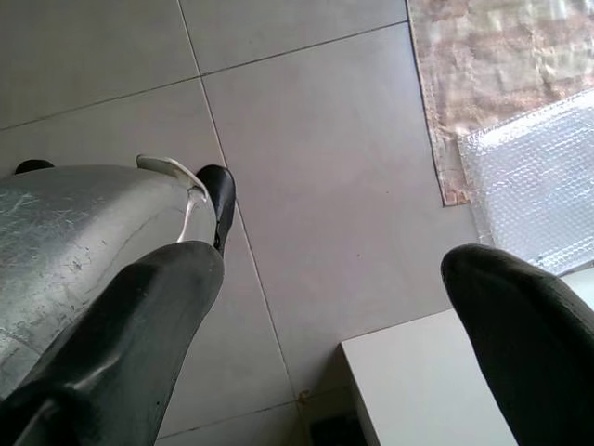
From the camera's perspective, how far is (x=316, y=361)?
0.67 meters

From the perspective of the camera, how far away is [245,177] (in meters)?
0.62

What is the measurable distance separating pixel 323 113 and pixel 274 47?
128 millimetres

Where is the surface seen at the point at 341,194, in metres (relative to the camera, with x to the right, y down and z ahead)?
(0.070, -0.040, 0.633)

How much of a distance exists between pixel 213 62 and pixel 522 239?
58.7cm

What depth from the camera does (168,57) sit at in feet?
1.92

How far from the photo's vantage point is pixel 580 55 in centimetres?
61.0

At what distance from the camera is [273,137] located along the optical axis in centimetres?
61.4

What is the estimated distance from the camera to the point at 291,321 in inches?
26.02

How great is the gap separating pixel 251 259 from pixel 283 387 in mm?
244

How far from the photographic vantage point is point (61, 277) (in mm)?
102

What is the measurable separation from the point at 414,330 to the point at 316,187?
11.53 inches

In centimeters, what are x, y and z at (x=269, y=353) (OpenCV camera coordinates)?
(-5.3, 23.9, 66.7)

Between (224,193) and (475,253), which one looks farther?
(224,193)

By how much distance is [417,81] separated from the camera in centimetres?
60.7

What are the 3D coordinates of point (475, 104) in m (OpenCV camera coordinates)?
(0.288, -0.186, 0.612)

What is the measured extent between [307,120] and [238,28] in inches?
7.00

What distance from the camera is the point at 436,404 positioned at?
0.45 m

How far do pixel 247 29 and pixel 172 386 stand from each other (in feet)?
1.99

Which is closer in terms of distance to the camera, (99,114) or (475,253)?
(475,253)
